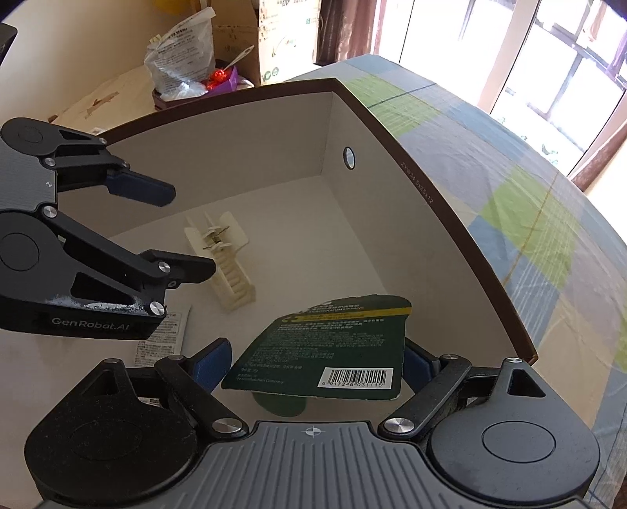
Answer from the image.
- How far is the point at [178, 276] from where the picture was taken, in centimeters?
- Close to 14.6 centimeters.
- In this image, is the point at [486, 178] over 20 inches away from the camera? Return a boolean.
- false
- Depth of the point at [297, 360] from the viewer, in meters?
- The point at [297, 360] sits about 0.127 meters away.
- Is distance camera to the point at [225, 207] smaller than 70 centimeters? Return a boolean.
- true
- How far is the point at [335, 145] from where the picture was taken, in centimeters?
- Around 25.0 centimeters.
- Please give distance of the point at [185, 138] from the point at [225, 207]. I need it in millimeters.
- About 88 millimeters, straight-line.
